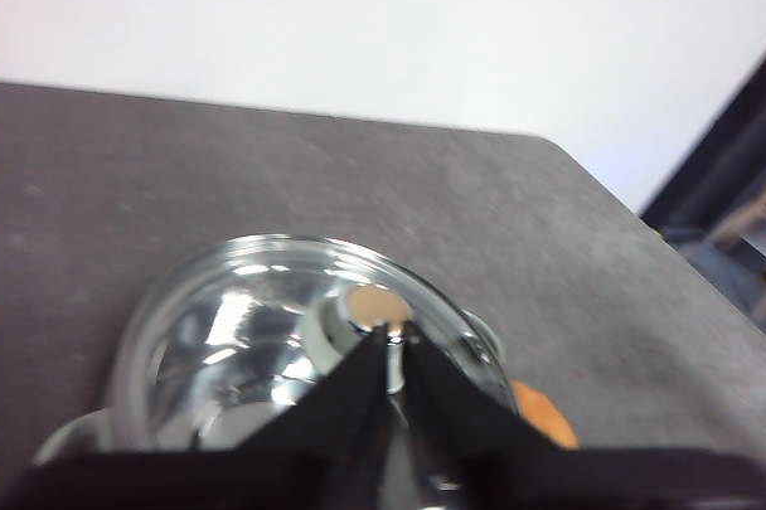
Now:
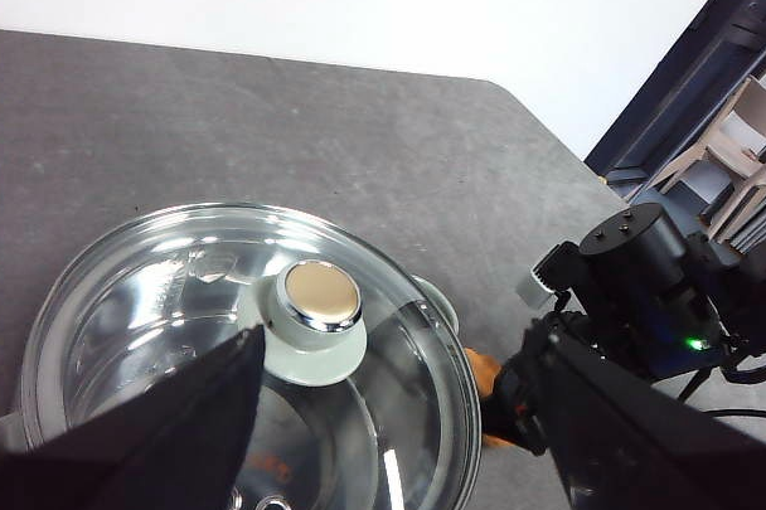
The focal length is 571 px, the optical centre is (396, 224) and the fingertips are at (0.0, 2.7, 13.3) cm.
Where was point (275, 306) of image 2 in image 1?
[335, 323]
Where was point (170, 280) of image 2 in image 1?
[242, 304]
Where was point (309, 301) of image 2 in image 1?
[366, 317]
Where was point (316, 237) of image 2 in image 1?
[371, 270]
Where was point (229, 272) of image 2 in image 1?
[292, 301]
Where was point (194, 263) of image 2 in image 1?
[263, 289]
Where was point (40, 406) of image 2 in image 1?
[129, 404]
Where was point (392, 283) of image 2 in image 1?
[441, 313]
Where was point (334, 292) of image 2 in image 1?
[388, 311]
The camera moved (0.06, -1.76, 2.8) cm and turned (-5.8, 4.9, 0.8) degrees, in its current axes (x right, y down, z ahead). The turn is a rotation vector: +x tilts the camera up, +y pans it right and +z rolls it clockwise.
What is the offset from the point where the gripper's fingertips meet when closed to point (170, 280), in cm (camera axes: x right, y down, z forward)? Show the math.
Match in image 1: (242, 304)
Lens distortion: small
With the camera's turn undone = (242, 304) rotated by (5.8, -4.9, -0.8) degrees = (191, 250)
Shift in y = 250 - 280 = -30 px
Pixels from centre = 250 - 224 = 26 px
Depth = (focal length * move down - pixels from centre * move ahead) / shift = (571 * (-1.76) - 26 * 2.8) / (-30) = (-1004.96 - 72.8) / (-30) = -1077.76 / (-30) = 35.9 cm
Right of the camera ~ -14.1 cm
Down from the camera ~ 3.4 cm
From the fingertips = (right, down, depth) - fingertips = (-14.1, 3.4, 35.9) - (0.0, 2.7, 13.3) = (-14.1, 0.7, 22.6) cm
Would the fingertips close on that exact spot? no
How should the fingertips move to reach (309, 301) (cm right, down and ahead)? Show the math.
Match in image 1: (366, 317)
Lens distortion: small
With the camera's turn undone = (366, 317) rotated by (5.8, -4.9, -0.8) degrees = (318, 260)
Shift in y = 260 - 301 = -41 px
Pixels from centre = 260 - 224 = 36 px
Depth = (focal length * move down - pixels from centre * move ahead) / shift = (571 * (-1.76) - 36 * 2.8) / (-41) = (-1004.96 - 100.8) / (-41) = -1105.76 / (-41) = 27.0 cm
Right of the camera = (x - centre x) * depth / focal length = (309 - 396) * 27.0 / 571 = -4.1 cm
Down from the camera = (y - centre y) * depth / focal length = (301 - 224) * 27.0 / 571 = 3.6 cm
From the fingertips = (right, down, depth) - fingertips = (-4.1, 3.6, 27.0) - (0.0, 2.7, 13.3) = (-4.1, 0.9, 13.7) cm
Would the fingertips close on that exact spot? no
